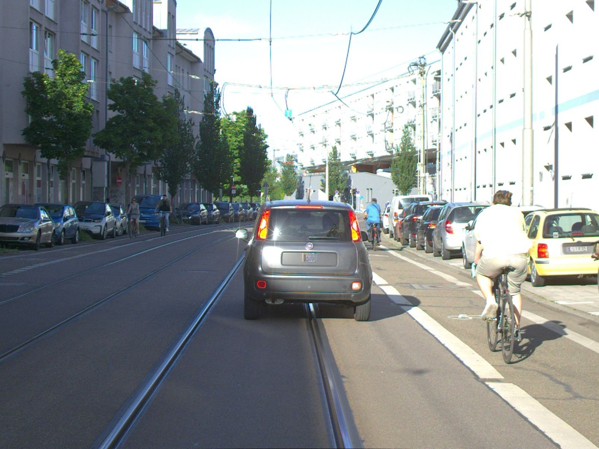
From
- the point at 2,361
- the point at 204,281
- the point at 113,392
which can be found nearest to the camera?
the point at 113,392

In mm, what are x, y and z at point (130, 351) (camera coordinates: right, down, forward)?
(-1699, 1273, 12888)

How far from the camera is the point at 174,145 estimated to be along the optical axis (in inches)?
2634

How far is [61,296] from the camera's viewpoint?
19989mm

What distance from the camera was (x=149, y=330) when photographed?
1494 centimetres

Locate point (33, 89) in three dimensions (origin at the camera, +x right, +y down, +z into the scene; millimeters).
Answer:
(-10934, -5530, 52744)

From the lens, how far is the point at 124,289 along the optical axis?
2190 cm

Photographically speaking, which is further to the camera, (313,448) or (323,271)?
(323,271)

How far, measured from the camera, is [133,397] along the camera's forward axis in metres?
9.86

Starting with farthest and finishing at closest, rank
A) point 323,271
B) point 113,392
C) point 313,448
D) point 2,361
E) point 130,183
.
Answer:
1. point 130,183
2. point 323,271
3. point 2,361
4. point 113,392
5. point 313,448

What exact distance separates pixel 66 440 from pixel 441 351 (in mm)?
5951

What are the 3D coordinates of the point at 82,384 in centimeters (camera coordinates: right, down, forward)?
(-181, 132, 1070)

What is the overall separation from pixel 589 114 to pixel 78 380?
85.6ft

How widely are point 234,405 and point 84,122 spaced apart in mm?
42626

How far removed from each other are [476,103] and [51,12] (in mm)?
20684

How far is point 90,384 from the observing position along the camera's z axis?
10625mm

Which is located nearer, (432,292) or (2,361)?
(2,361)

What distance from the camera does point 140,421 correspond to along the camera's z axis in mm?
8995

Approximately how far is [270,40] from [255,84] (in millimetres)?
31252

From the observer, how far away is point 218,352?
13.0 meters

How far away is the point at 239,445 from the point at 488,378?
401 cm

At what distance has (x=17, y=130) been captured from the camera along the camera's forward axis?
173 ft

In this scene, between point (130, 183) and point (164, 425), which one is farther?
point (130, 183)
